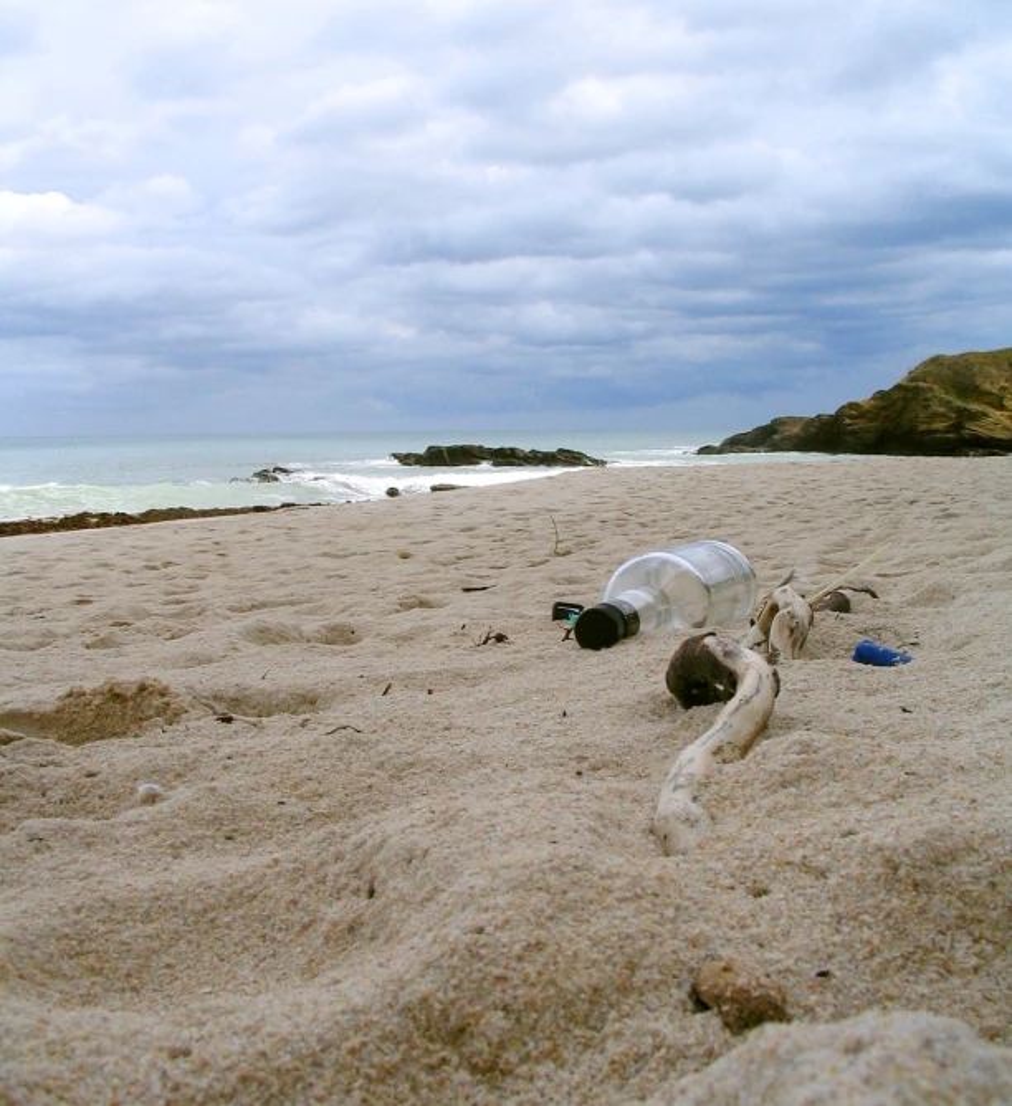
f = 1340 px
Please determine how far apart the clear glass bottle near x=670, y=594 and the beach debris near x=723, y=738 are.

~437 mm

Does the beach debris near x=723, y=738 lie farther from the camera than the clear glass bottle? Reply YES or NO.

NO.

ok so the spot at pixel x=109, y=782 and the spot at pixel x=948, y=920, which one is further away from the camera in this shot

The spot at pixel x=109, y=782 is the farther one.

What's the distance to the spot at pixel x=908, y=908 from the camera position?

Approximately 782 mm.

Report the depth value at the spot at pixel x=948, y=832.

About 812 mm from the camera.

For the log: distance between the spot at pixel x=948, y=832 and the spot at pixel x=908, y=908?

It's about 59 mm.

